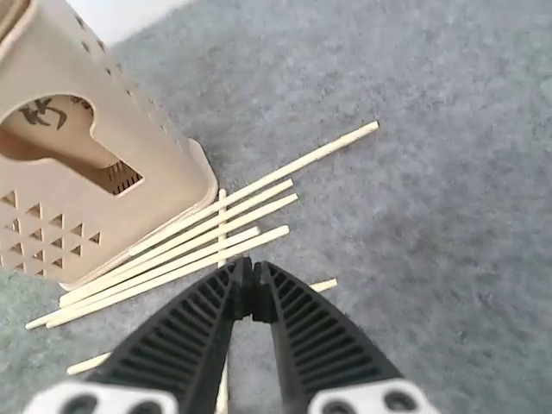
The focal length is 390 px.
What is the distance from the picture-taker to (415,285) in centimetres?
21.1

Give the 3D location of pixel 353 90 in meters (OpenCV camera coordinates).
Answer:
(0.050, -0.085, 0.284)

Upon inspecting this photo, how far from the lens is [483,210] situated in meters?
0.215

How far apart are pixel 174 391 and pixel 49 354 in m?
0.254

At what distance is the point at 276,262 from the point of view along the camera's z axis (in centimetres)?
24.5

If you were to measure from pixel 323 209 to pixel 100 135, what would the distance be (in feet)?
0.442

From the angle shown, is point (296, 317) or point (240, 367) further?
point (240, 367)

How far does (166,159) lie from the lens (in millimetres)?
239

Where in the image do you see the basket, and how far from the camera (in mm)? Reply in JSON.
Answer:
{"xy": [87, 180], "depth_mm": 219}

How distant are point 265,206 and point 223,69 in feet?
0.506

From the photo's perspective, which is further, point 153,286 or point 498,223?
point 153,286

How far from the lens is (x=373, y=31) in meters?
0.302

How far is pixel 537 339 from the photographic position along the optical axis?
18.3 cm

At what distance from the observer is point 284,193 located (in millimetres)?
264

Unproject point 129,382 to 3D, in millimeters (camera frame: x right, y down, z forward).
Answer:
(-31, 35, 78)

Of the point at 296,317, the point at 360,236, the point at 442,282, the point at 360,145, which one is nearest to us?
the point at 296,317

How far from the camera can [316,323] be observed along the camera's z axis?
4.03 inches

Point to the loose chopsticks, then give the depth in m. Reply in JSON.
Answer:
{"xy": [198, 238], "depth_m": 0.266}

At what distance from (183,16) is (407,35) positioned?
0.238m
